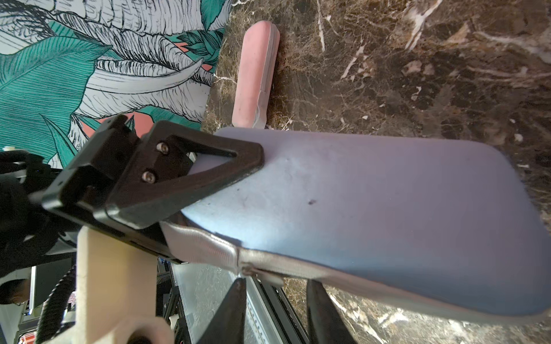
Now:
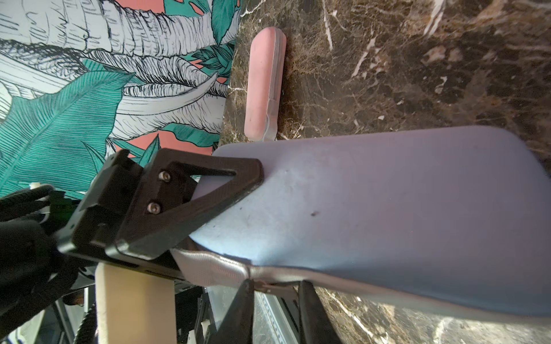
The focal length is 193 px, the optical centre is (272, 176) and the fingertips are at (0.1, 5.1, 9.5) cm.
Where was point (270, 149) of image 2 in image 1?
[272, 136]
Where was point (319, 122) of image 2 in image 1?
[308, 117]
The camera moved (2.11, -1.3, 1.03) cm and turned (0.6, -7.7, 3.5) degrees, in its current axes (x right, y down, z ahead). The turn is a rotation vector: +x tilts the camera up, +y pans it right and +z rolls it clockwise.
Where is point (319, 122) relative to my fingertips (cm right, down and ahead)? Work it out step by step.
In image 1: (308, 117)
Lens distortion: small
Without the rotation = (308, 117) rotated by (-0.6, 7.7, -3.5) degrees = (332, 114)
Disparity in x = 332 - 319 = 13 px
Pixels from centre = 332 - 272 = 60 px
Depth = (focal length * move right - pixels from centre * move ahead) / disparity = (193 * 2.11 - 60 * 1.03) / 13 = (407.23 - 61.8) / 13 = 345.43 / 13 = 26.6 cm
Right of the camera ≈ 6.4 cm
Down from the camera ≈ -7.0 cm
From the fingertips = (right, down, depth) - fingertips = (6.4, -7.0, 26.6) - (0.1, 5.1, 9.5) = (6.3, -12.1, 17.1) cm
Would closing now pinch that exact spot? no
